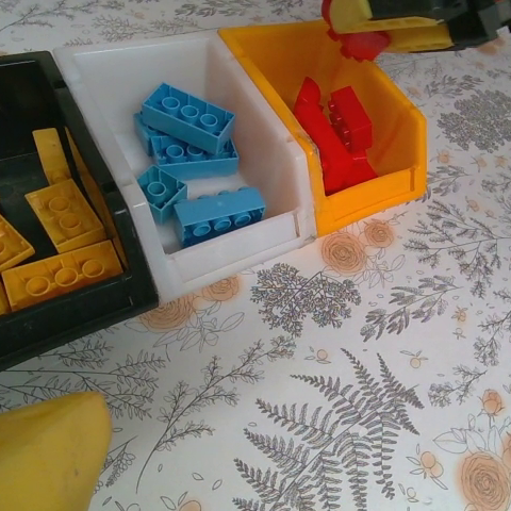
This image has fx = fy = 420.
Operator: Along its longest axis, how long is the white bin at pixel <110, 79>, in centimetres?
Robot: 18.3 centimetres.
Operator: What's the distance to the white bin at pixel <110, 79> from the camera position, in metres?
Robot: 0.301 metres.
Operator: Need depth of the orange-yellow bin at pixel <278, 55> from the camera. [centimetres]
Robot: 36.2 centimetres.
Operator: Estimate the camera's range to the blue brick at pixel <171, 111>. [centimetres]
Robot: 31.3 centimetres.
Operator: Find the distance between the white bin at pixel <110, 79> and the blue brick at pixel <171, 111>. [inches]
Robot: 1.9 inches.
